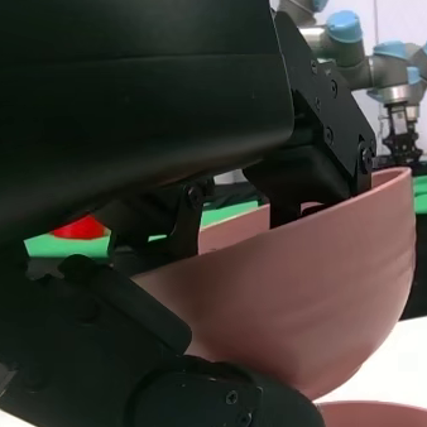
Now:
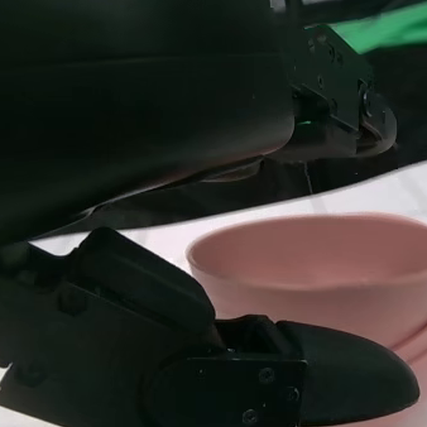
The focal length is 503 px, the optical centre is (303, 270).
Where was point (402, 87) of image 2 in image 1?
hidden
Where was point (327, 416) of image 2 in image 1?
on the gripper
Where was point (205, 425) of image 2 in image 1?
on the gripper
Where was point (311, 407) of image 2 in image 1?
on the gripper
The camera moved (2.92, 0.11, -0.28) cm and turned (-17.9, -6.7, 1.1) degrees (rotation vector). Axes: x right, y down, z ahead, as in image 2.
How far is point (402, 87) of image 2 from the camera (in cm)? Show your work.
Match in image 1: hidden, so can't triangulate
Depth by eye ≈ 74.5 cm
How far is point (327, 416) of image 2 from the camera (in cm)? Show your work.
Match in image 1: it moves with the camera, so can't triangulate
Depth by eye ≈ 11.7 cm
